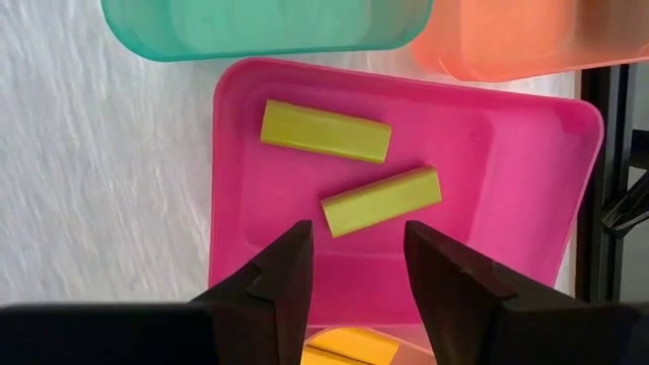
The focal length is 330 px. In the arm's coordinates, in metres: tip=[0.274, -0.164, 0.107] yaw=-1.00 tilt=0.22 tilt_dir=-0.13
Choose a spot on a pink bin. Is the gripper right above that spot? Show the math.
Pink bin: pixel (527, 193)
Spot straight below the gripper: (314, 178)
Offset right in the image ≈ 0.129 m
Offset up in the image ≈ -0.006 m
Image right, in the arm's axes = (cos(yaw), sin(yaw)) = (cos(-1.00), sin(-1.00)) = (0.540, -0.841)
Image up, in the arm's axes = (-sin(yaw), cos(yaw)) = (0.841, 0.540)
Move = offset right × image right + offset up × image up = 0.129 × (0.540, -0.841) + (-0.006) × (0.841, 0.540) = (0.065, -0.112) m
Target = tip + move = (0.274, -0.164) + (0.065, -0.112) = (0.339, -0.276) m
Length of the move = √(0.065² + (-0.112)²) = 0.129 m
Lined up (within 0.02 m)? 0.129 ≥ 0.02, so no
